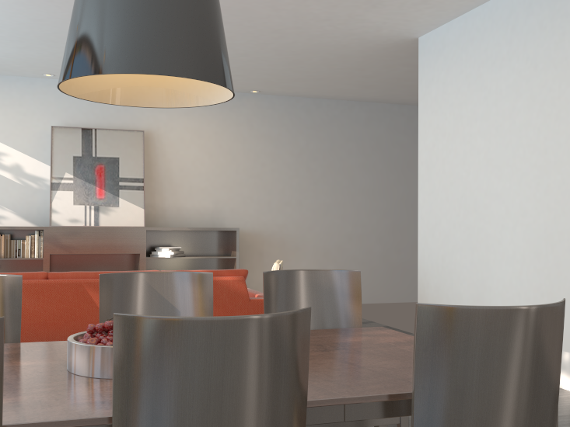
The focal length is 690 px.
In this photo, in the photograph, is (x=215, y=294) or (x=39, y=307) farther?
(x=215, y=294)

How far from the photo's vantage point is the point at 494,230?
582 centimetres

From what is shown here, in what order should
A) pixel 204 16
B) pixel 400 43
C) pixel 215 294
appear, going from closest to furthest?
pixel 204 16 < pixel 215 294 < pixel 400 43

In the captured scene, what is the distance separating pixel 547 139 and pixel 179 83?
11.7 ft

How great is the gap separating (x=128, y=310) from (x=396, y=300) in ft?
27.3

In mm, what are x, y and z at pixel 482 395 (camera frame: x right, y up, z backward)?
(503, -465, -1750)

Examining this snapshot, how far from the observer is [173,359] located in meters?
1.50

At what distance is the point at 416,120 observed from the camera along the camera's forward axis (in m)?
11.0

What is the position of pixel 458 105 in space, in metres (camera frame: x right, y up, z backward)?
(1.61, 1.00, -6.38)

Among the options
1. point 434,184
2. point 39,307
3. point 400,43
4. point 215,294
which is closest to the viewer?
point 39,307

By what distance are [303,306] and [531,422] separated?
1525 millimetres

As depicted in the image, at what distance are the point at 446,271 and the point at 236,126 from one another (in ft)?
15.0

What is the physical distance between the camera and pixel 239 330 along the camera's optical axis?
59.3 inches

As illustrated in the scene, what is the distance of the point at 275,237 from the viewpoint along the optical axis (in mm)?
10243

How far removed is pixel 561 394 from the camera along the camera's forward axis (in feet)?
15.8

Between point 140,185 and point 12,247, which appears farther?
point 140,185

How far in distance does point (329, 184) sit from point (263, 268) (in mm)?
1640

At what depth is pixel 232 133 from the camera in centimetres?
1007

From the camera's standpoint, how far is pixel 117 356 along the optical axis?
1.55m

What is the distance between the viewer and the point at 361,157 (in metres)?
10.7

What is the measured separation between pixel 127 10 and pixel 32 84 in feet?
25.7

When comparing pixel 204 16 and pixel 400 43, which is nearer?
pixel 204 16

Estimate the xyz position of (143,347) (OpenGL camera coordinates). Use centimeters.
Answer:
(-31, -29, -151)
